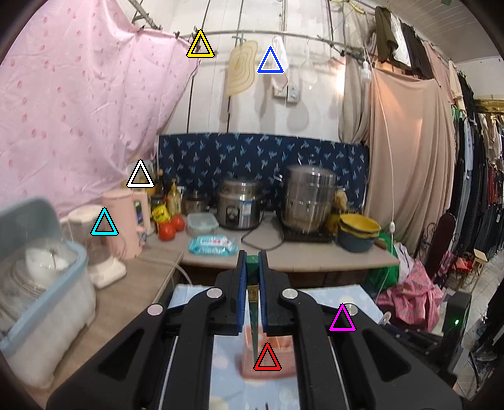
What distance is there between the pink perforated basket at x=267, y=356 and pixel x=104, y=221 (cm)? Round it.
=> 59
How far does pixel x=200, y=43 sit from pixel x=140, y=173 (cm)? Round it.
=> 105
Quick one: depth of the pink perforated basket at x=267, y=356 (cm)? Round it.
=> 27
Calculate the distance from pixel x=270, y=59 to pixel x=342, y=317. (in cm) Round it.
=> 151
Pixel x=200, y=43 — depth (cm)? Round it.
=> 103
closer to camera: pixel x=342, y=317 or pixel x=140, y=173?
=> pixel x=342, y=317
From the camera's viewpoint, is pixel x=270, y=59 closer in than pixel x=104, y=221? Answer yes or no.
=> no
